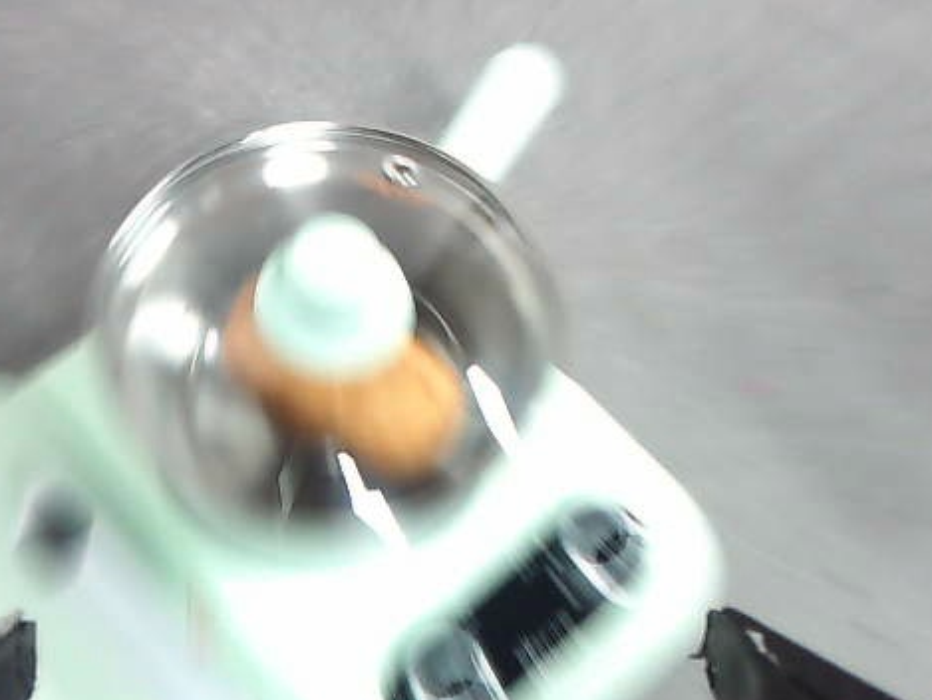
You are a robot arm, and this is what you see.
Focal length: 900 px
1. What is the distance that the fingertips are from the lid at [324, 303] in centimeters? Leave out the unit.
15.9
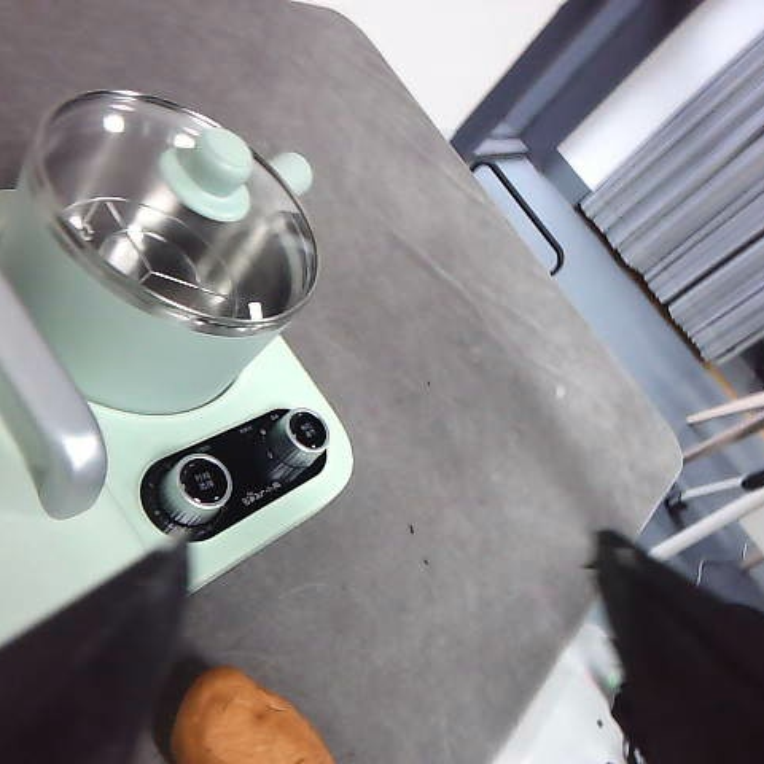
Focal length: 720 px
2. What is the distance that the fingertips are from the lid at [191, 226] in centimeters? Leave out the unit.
30.2
